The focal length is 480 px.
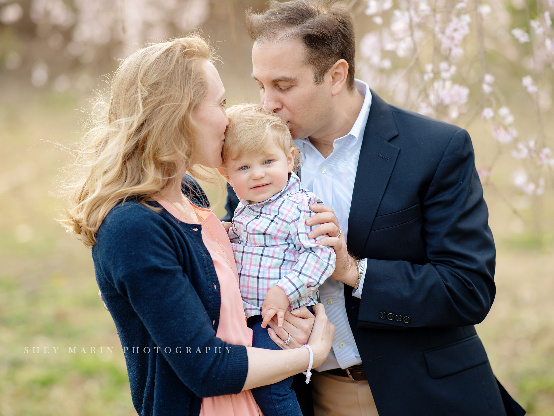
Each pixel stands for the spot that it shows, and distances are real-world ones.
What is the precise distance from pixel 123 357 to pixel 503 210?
5.61 meters

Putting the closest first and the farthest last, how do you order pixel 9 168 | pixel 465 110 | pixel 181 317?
pixel 181 317
pixel 465 110
pixel 9 168

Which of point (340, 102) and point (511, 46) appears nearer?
point (340, 102)

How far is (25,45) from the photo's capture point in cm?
1091

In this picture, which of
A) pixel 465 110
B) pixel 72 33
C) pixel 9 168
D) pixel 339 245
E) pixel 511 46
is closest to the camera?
pixel 339 245

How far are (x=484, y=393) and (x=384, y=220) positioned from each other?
0.80m

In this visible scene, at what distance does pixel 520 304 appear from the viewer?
470 centimetres

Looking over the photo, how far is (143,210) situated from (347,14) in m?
1.42

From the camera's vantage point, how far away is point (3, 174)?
7527 mm

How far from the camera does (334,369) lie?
6.68ft

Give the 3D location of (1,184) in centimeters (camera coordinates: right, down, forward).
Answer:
(-423, -36, 731)

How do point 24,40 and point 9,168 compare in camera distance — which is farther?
point 24,40

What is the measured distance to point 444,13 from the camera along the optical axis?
2376 millimetres

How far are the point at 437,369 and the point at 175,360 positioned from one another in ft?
3.39

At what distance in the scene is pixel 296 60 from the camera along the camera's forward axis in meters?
2.05

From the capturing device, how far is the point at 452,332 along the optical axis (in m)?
1.90

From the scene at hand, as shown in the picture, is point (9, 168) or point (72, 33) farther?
point (72, 33)

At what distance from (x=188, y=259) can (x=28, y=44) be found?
11597mm

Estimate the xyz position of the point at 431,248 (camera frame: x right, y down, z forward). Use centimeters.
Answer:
(59, 16, 183)

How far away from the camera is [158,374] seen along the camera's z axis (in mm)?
1472

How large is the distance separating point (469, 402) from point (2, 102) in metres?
10.7

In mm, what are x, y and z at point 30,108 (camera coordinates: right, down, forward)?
(-5072, -2052, 9788)

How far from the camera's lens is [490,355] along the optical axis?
13.4ft
